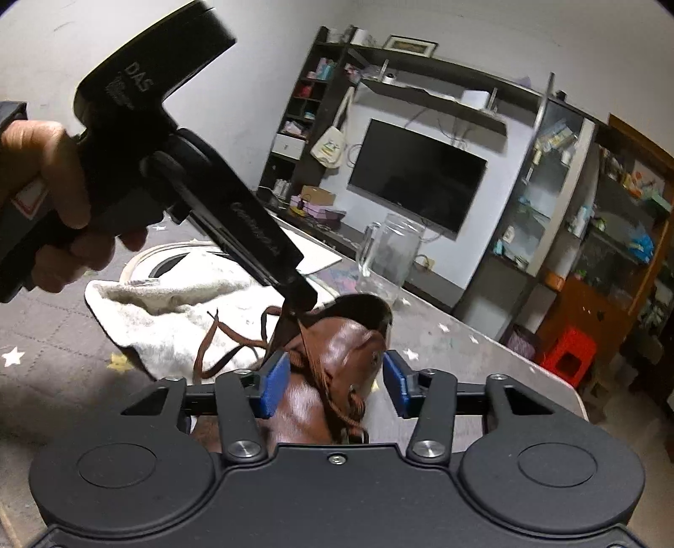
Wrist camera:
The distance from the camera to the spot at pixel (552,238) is 1.6 m.
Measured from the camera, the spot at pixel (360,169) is 2.5 m away.
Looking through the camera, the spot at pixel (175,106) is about 1.7 m away.
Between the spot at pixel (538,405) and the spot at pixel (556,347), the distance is 2.2 m.
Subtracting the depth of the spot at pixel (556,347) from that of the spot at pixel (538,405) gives -1.7 m.
